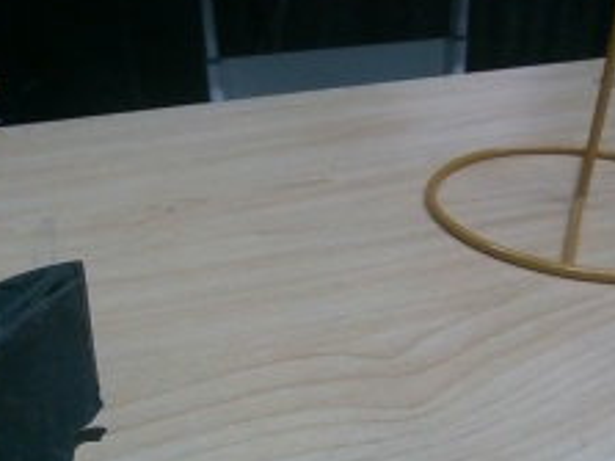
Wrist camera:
nearer to lens (the spot at pixel 263,280 / the spot at pixel 594,191): The spot at pixel 263,280.
closer: the spot at pixel 324,291 or the spot at pixel 28,180: The spot at pixel 324,291.
nearer item, the spot at pixel 155,100 vs the spot at pixel 53,346: The spot at pixel 53,346.
depth at the spot at pixel 48,53: 68.2 in.
distance between the spot at pixel 28,180 and the spot at pixel 53,346: 12.9 in.
